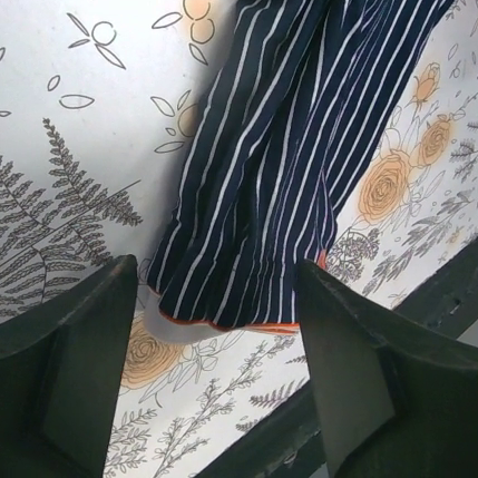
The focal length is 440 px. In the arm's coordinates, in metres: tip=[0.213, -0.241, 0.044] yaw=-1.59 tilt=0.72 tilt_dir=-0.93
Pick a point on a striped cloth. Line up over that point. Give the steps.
Striped cloth: pixel (337, 20)
Where the gripper would land: (199, 254)
Gap right in the image ≈ 0.052 m
Gap up in the image ≈ 0.076 m
Image right, in the arm's axes = (cos(yaw), sin(yaw)) = (cos(-1.59), sin(-1.59)) = (-0.019, -1.000)
Image up, in the arm's axes = (-sin(yaw), cos(yaw)) = (1.000, -0.019)
Move = gap right × image right + gap up × image up = 0.052 × (-0.019, -1.000) + 0.076 × (1.000, -0.019) = (0.075, -0.053) m
Goal = tip + move = (0.213, -0.241) + (0.075, -0.053) = (0.288, -0.294) m
Distance to move = √(0.075² + (-0.053)²) = 0.092 m
Lined up before the move (within 0.02 m)? 0.092 ≥ 0.02, so no
